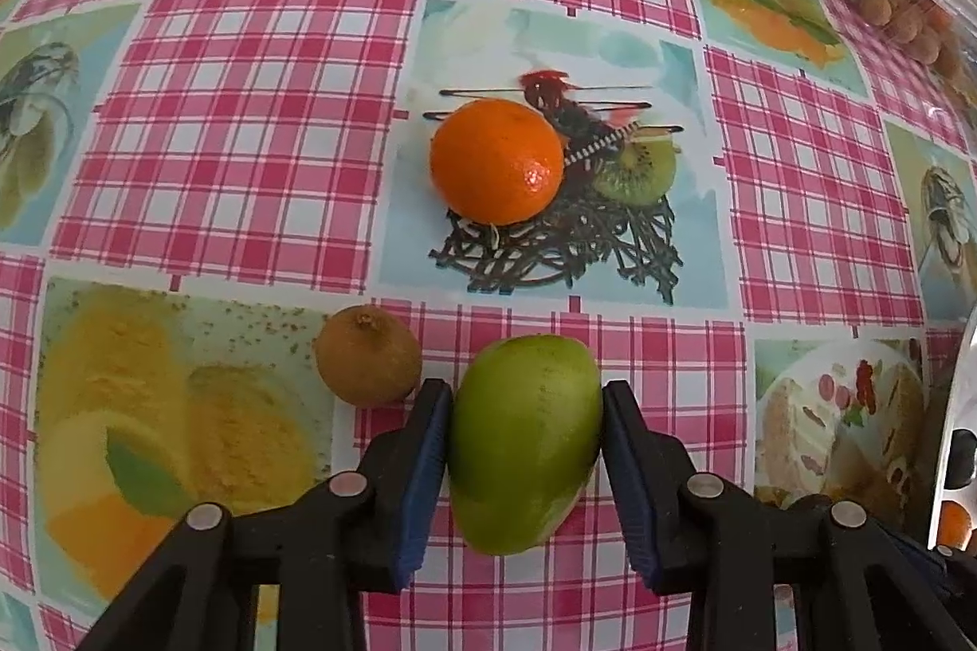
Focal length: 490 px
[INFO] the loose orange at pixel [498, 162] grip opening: 3.7 cm.
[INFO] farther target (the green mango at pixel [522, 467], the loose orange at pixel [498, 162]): The loose orange.
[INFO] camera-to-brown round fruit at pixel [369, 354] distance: 10.9 cm.
